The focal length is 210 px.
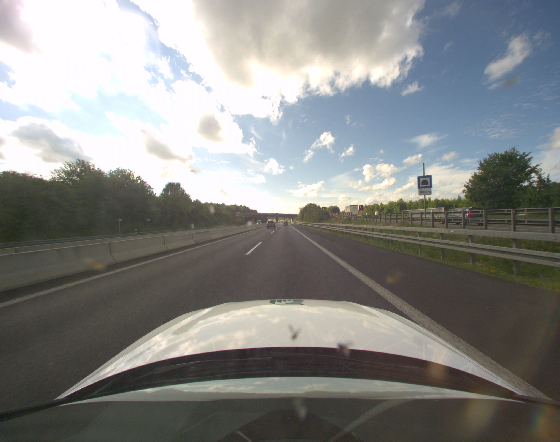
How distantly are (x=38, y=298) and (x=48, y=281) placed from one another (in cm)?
172

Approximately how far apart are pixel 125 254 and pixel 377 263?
32.2 ft

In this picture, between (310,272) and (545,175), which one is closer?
(310,272)

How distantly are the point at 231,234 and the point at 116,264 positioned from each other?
17.1m

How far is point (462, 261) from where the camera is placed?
7585 millimetres

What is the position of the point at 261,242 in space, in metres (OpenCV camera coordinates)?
(-1.65, 1.66, 15.79)

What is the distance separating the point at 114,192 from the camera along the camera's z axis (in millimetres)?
31906

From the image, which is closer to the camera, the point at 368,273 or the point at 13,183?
the point at 368,273

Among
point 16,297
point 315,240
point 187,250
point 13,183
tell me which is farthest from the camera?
point 13,183

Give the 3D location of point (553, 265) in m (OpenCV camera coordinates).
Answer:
(6.03, 1.00, 4.69)

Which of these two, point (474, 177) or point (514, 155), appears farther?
point (474, 177)

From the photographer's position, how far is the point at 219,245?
13.6 meters

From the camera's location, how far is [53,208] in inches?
926

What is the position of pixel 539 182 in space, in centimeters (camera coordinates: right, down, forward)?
(2720, -392, 2232)

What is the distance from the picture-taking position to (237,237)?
66.5ft

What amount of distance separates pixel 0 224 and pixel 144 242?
2228 cm

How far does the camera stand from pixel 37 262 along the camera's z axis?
560 cm

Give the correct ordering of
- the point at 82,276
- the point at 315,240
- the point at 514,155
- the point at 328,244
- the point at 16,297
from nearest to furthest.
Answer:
the point at 16,297 < the point at 82,276 < the point at 328,244 < the point at 315,240 < the point at 514,155

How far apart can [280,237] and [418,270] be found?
1390 cm

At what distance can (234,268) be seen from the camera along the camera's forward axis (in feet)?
22.8

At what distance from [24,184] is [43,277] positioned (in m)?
26.7

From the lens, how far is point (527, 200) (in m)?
22.2

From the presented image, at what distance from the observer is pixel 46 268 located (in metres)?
5.78
